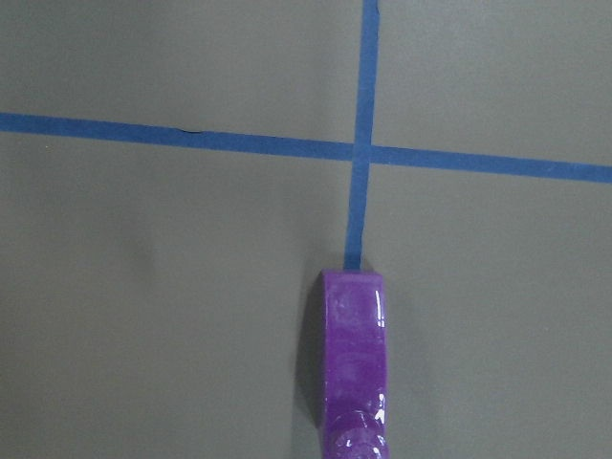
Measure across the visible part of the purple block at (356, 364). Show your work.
Actual span ≈ 3.1 cm
Opposite edges: (324, 364), (385, 364)
Apparent span = 385 − 324 = 61 px
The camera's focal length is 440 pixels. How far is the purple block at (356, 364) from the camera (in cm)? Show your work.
Distance = focal length × actual span / apparent span = 440 × 3.1 / 61 = 22.4 cm
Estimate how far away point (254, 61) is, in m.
0.25
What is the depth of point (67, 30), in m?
0.24
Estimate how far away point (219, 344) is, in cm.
25.3
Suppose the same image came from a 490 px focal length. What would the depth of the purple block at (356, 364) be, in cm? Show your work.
Distance = focal length × actual span / apparent span = 490 × 3.1 / 61 = 24.9 cm
